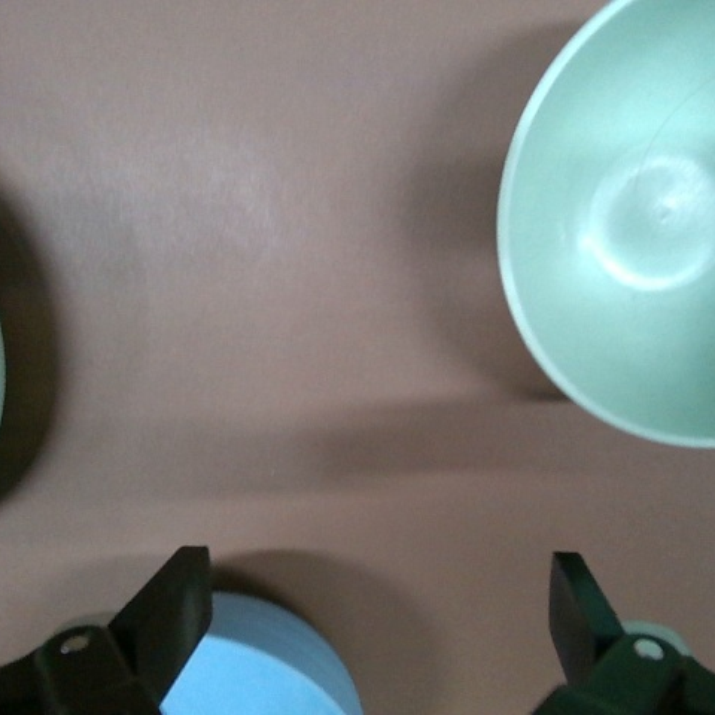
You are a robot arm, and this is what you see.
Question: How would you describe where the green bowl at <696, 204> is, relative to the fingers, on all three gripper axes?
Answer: Right: 10.7 centimeters / up: 11.4 centimeters / forward: 4.5 centimeters.

